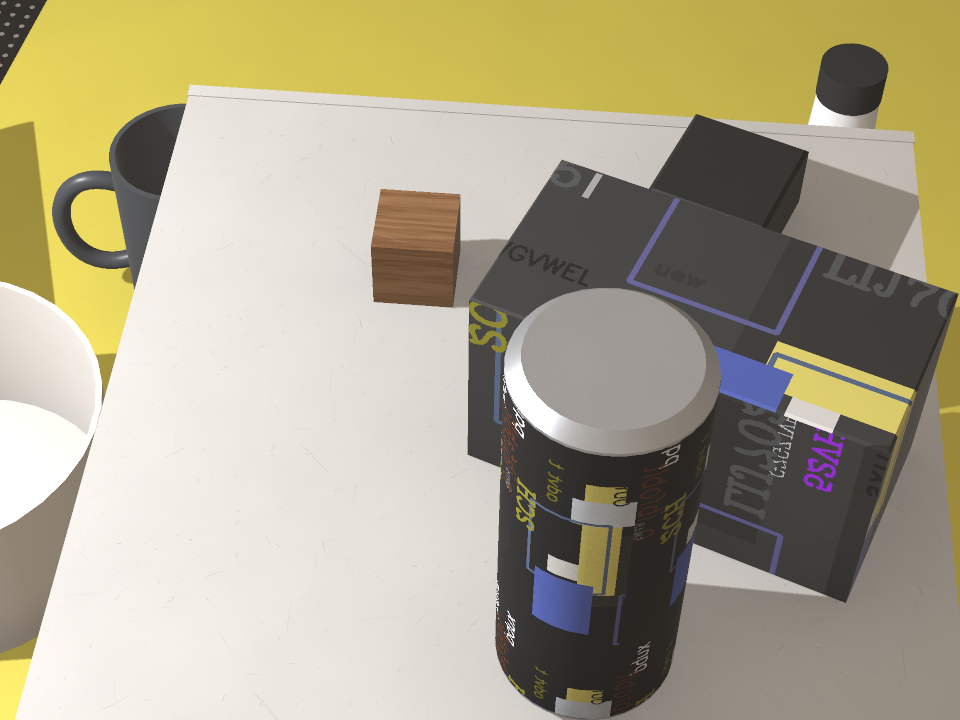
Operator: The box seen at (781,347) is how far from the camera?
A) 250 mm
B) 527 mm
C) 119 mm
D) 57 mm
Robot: B)
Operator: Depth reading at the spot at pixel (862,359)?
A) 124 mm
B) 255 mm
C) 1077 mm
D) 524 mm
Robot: D)
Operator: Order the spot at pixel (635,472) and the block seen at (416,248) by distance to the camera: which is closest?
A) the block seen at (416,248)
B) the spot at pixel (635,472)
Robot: B)
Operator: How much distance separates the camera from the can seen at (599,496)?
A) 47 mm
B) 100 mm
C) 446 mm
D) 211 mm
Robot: C)
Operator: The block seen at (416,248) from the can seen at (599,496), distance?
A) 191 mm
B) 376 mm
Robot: A)
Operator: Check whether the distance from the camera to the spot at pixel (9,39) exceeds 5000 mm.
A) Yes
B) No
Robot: B)
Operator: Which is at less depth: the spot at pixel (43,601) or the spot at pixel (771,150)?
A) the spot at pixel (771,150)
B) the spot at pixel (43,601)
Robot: A)
